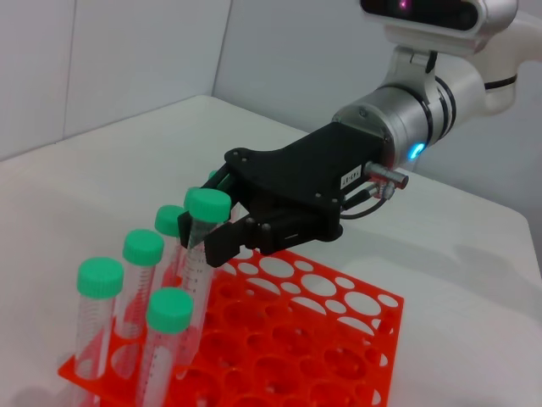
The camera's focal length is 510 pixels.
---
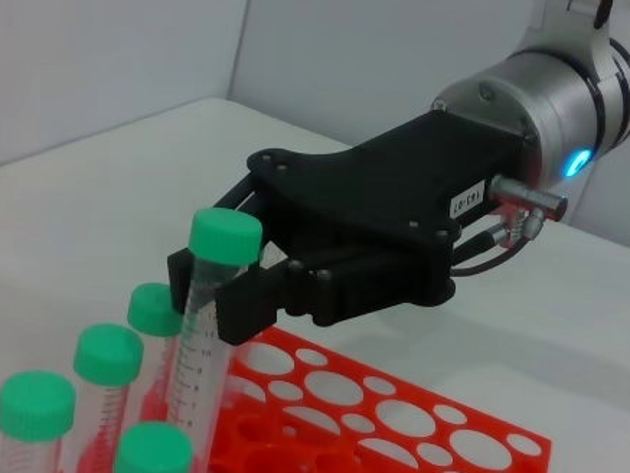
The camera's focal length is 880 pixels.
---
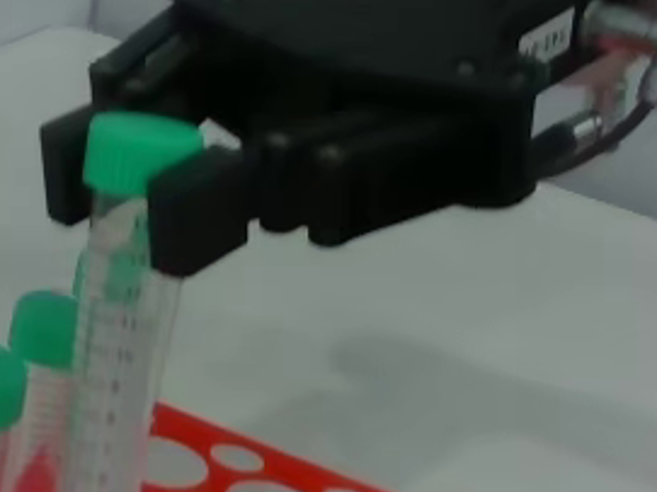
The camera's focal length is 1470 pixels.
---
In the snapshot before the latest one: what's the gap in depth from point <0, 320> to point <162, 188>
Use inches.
9 inches behind.

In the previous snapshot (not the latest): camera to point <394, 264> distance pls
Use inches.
The depth is 11 inches.

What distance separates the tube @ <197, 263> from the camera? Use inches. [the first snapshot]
Around 11 inches.

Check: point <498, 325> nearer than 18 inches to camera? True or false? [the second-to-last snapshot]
False

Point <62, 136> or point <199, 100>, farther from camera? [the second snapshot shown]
It would be point <199, 100>.

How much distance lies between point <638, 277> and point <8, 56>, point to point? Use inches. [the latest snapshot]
Somewhere around 15 inches.

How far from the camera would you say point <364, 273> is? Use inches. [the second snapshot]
11 inches.

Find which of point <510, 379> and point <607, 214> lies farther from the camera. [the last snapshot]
Looks like point <607, 214>.

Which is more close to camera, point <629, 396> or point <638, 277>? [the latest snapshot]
Going with point <629, 396>.

